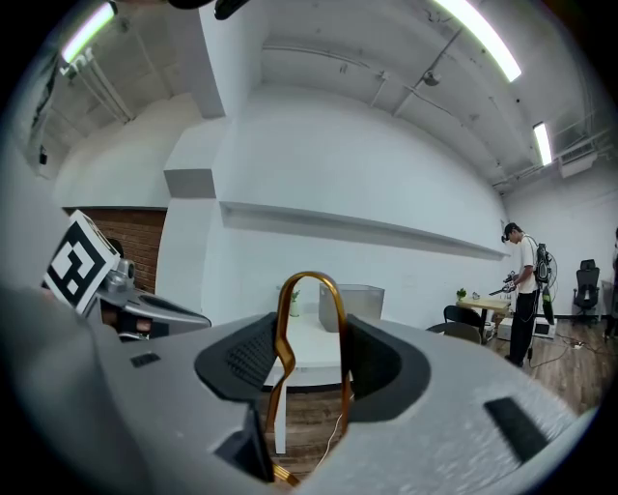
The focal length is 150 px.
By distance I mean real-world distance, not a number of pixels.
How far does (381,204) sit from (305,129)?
0.96 meters

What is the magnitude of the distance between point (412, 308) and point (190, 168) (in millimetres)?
2166

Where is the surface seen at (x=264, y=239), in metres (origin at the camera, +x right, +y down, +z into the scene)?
(-0.354, -0.040, 1.085)

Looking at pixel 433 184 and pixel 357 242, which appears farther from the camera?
pixel 433 184

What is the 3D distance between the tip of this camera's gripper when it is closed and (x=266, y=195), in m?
1.00

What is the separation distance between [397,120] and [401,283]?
206.8 centimetres

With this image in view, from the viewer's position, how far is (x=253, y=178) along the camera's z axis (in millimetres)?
973

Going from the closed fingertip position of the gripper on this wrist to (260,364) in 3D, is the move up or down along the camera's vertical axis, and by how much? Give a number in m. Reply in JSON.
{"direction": "down", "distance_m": 0.024}

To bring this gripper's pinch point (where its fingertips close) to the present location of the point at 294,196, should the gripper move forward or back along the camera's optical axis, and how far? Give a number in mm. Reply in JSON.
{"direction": "forward", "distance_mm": 894}

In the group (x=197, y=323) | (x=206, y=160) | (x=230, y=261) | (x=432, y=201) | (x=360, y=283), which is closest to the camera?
(x=197, y=323)

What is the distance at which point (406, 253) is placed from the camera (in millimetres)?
1276

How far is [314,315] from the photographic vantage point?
96.6 centimetres

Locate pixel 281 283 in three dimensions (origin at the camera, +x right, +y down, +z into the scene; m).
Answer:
(-0.214, 0.292, 1.050)

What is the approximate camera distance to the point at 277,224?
112.1 cm

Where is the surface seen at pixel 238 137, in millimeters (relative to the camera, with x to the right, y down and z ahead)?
(-613, -906, 1000)

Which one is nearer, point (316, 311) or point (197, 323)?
point (197, 323)

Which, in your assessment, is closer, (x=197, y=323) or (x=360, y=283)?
(x=197, y=323)

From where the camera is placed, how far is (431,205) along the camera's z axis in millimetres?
1245

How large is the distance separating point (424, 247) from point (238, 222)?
1815mm

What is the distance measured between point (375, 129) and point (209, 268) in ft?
6.73

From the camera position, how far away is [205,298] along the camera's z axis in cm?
80.1

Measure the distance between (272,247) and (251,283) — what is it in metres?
0.31

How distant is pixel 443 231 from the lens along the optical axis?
48.21 inches

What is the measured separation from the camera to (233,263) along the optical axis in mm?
1016

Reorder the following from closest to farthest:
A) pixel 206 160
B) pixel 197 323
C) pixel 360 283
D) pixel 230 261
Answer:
pixel 197 323
pixel 206 160
pixel 230 261
pixel 360 283

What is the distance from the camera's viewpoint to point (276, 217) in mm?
1129

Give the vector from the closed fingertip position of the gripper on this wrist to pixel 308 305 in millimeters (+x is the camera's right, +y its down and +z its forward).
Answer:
(-7, 409, 940)
